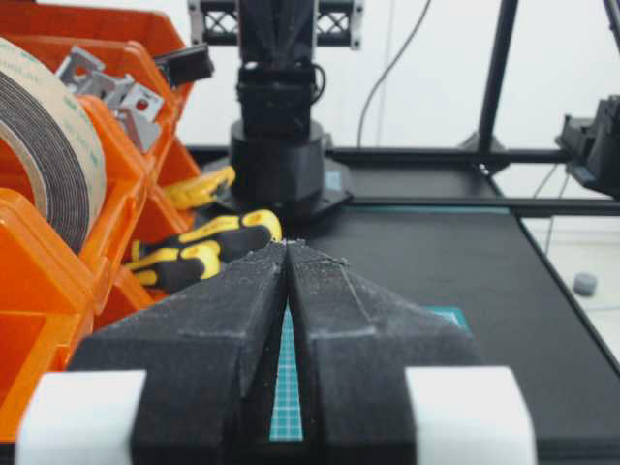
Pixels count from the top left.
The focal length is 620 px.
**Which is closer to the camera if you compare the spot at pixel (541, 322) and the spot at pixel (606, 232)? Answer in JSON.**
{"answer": "spot at pixel (541, 322)"}

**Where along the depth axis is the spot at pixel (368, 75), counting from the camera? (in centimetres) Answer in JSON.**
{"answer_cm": 132}

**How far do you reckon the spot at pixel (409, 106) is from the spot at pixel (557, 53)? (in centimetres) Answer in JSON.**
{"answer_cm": 35}

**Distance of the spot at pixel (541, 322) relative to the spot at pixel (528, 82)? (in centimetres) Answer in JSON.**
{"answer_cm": 99}

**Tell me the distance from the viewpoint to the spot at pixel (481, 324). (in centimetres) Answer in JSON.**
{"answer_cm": 56}

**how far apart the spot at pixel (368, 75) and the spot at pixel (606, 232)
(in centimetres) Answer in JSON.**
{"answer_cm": 85}

